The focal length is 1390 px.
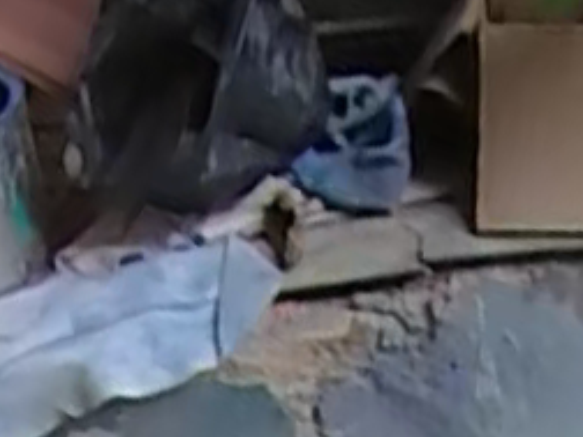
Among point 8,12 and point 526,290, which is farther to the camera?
point 8,12

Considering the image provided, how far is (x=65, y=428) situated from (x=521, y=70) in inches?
14.15

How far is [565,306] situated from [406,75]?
7.70 inches

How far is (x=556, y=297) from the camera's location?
33.13 inches

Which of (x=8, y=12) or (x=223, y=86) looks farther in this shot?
(x=8, y=12)

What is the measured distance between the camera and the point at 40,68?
931 mm

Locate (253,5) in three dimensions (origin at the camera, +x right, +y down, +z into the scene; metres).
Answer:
(-0.024, -0.132, 0.862)

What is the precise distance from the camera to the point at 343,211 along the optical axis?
88.4 centimetres

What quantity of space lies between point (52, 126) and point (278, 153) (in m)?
0.166

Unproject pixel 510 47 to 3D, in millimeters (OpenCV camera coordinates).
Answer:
(137, -107, 867)

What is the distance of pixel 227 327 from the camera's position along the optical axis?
0.826m

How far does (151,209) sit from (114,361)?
141 millimetres

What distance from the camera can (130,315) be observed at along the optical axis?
0.817 m

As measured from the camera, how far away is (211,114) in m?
0.845

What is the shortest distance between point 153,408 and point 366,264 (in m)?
0.153

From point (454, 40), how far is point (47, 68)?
27.2 cm

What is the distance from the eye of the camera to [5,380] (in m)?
0.777

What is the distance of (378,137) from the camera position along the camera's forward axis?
34.91 inches

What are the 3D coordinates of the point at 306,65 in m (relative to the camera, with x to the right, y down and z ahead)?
(0.010, -0.096, 0.875)

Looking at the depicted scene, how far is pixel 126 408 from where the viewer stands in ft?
2.634
